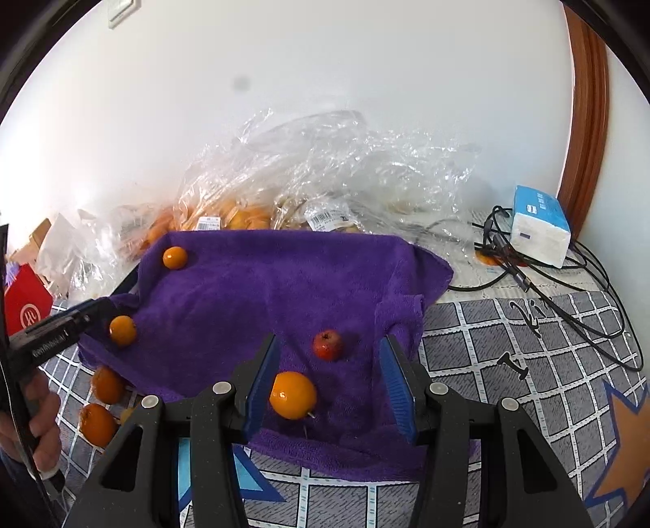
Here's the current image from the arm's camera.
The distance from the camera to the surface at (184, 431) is 6 centimeters.
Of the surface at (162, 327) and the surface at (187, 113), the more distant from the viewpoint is the surface at (187, 113).
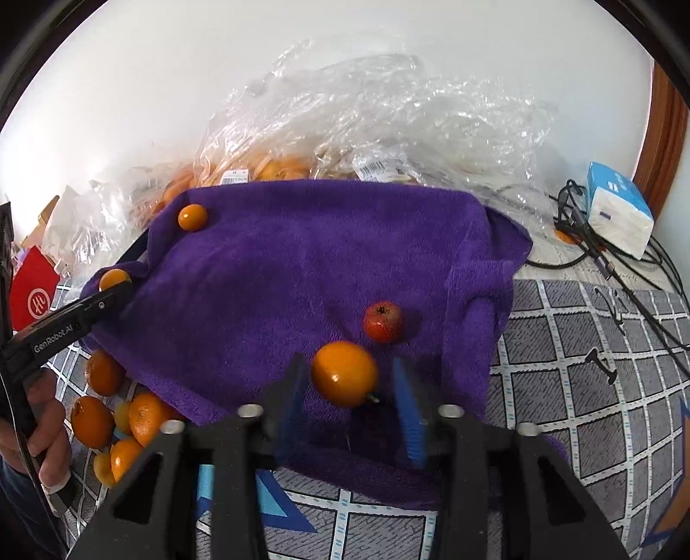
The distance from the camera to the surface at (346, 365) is 11 centimeters.
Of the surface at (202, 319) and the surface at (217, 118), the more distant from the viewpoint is the surface at (217, 118).
